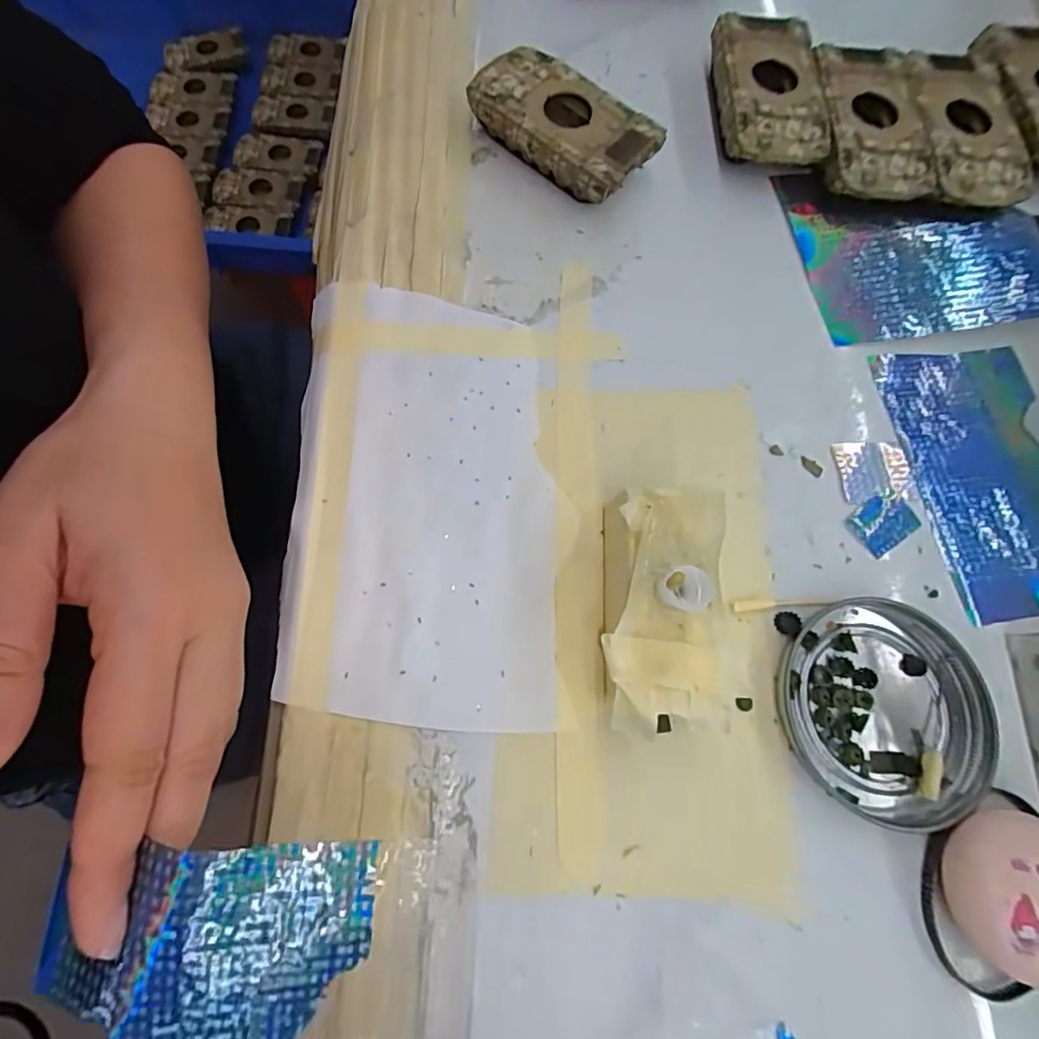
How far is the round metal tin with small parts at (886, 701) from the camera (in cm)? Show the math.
Edge pixels: (886, 598), (886, 828)
Actual span ≈ 8.8 cm
Span in pixels = 828 - 598 = 230 px
Focal length ≈ 560 px
Distance = focal length · actual span / span in pixels = 560 · 8.8 / 230 = 21.4 cm
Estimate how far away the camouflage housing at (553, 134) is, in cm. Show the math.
Edge pixels: (484, 66), (630, 173)
Actual span ≈ 9.5 cm
Span in pixels = √((630 - 484)² + (173 - 66)²) = 181 px
Distance = focal length · actual span / span in pixels = 560 · 9.5 / 181 = 29.4 cm
